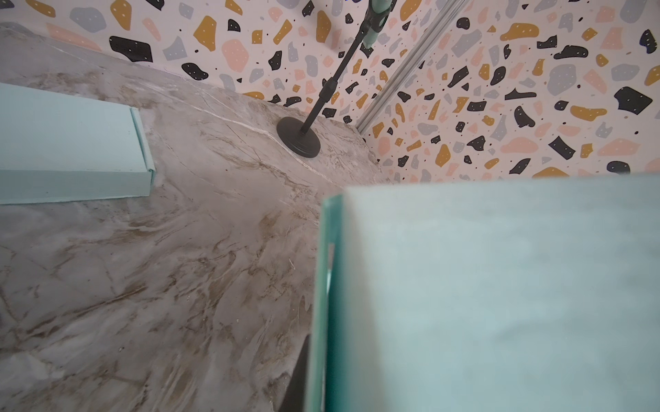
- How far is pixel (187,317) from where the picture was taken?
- 24.7 centimetres
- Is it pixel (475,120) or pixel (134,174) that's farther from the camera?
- Pixel (475,120)
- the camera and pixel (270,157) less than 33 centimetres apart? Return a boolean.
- False
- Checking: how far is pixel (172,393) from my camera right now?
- 21.0 centimetres
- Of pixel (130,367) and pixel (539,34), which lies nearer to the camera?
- Pixel (130,367)
